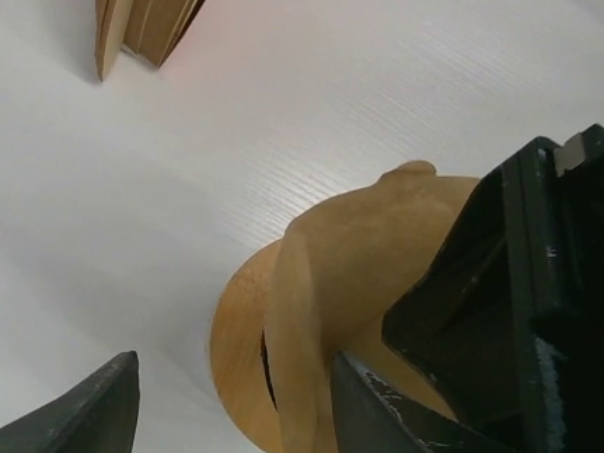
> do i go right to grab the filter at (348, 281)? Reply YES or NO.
YES.
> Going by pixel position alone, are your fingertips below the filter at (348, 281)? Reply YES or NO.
YES.
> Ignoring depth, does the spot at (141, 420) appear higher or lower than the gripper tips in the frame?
The spot at (141, 420) is lower in the frame.
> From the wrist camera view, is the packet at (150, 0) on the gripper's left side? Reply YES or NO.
YES.
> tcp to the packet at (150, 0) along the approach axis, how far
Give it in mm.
The packet at (150, 0) is 275 millimetres ahead.
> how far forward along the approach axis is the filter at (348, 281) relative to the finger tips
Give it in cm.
Estimated 3.8 centimetres.
